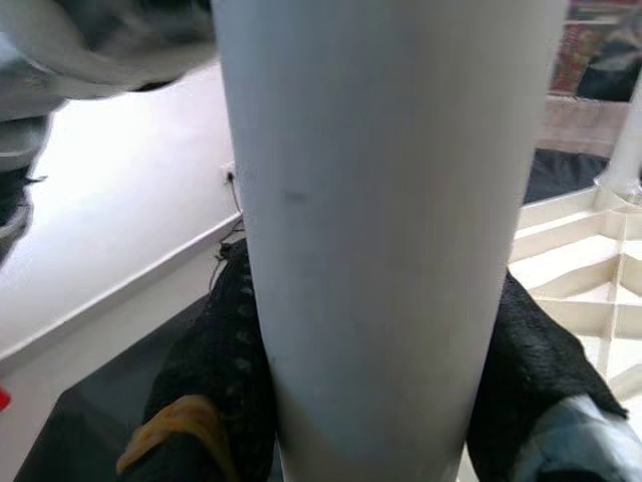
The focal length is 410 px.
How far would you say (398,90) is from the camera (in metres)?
0.047

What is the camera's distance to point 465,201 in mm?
54

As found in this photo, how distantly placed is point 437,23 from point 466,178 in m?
0.019

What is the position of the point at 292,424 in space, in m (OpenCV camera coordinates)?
(-0.004, 0.029, 0.062)

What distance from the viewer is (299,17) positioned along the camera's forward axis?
45 millimetres

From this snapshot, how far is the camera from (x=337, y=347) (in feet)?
0.175

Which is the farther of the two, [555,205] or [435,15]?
[555,205]

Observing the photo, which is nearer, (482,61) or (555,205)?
(482,61)

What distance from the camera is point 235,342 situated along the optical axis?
6.0 centimetres

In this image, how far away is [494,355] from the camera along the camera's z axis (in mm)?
61

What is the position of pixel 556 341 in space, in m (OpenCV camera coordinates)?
(0.035, 0.016, 0.060)

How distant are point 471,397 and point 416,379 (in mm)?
13

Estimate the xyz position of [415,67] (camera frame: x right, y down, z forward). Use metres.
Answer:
(0.011, -0.019, 0.046)

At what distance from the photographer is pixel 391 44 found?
45mm

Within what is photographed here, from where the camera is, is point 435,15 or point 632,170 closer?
point 435,15

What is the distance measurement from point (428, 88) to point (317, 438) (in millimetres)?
51

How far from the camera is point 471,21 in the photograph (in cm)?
4.4

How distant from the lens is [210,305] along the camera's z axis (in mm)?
69
